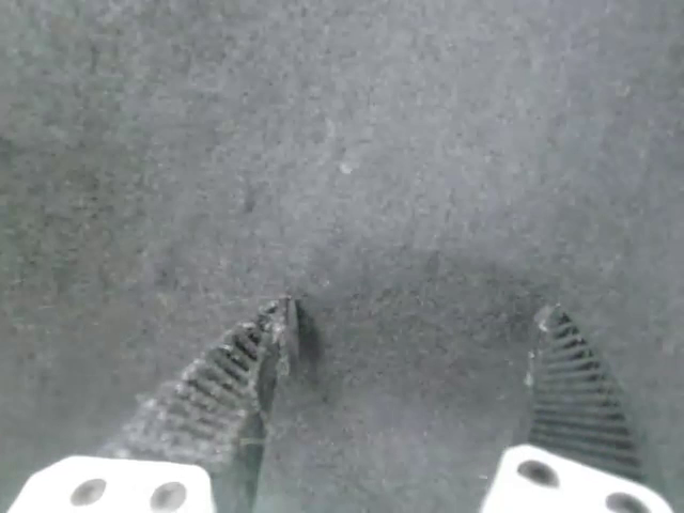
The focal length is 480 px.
In camera coordinates, the black table @ (375, 128) has a depth of 11 cm.
From the look of it, pixel (223, 118) is 12 cm from the camera.
The real-world distance between the black table @ (375, 128) and pixel (285, 297) is approximately 5 cm.
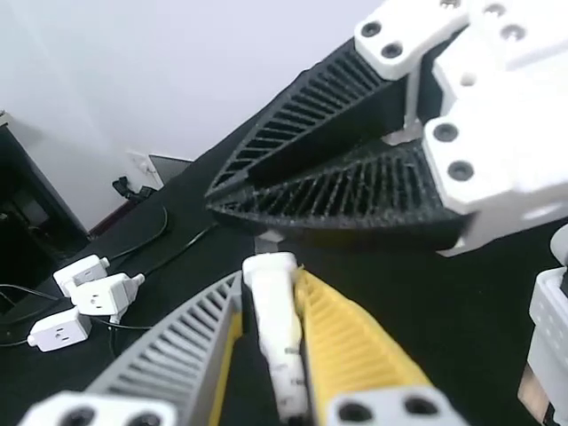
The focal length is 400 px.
In camera coordinates, the black cabinet @ (32, 209) has a depth of 146 cm.
From the look of it, the plain white wall @ (177, 63) is 107 cm from the camera.
The real-world distance between pixel (205, 144) and the plain white wall @ (177, 63) is approximately 23 cm.
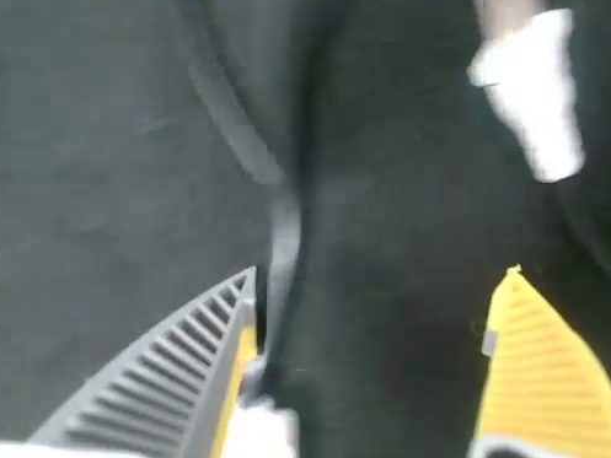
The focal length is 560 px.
In camera coordinates, pixel (429, 39) has a depth of 13 cm.
From the look of it, pixel (246, 129) is 14 cm from the camera.
The real-world distance between pixel (446, 50) and pixel (552, 237) is approximately 6 cm.
